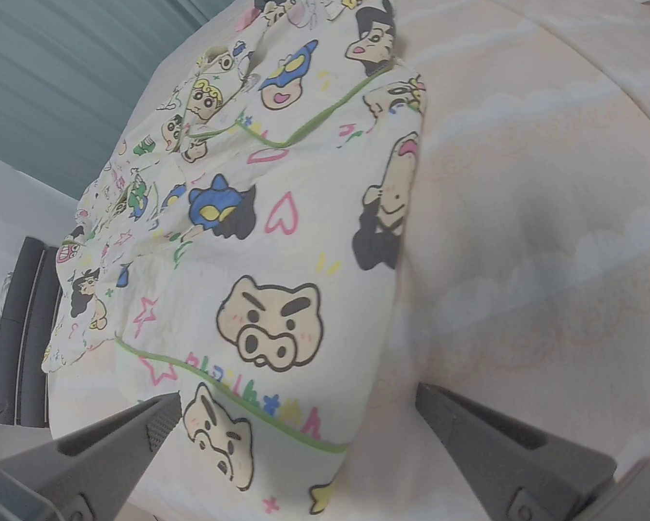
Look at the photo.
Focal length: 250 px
1. Estimate how far from the lens pixel (x=236, y=358) is. I need it in millimeters.
about 98 millimetres
2. depth of pixel (x=183, y=465)
I need it in millimeters.
about 96 millimetres
3. Not the pixel distance, the real one: how far is pixel (x=264, y=280) from pixel (x=143, y=317) in millimeters?
about 88 millimetres
4. Estimate the real-world distance between pixel (x=316, y=401) and pixel (x=183, y=465). I need it in millimeters.
about 93 millimetres
5. How far into the scene is pixel (x=156, y=480), counting from the camera in millimeters?
about 100 millimetres
